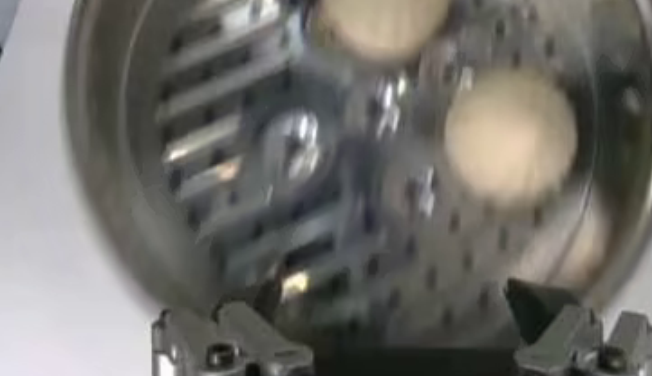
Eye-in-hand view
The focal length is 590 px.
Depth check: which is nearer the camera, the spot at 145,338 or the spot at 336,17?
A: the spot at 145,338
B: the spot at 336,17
B
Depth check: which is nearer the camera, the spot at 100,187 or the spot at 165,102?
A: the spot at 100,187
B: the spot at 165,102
A
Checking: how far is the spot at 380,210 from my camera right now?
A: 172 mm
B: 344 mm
B
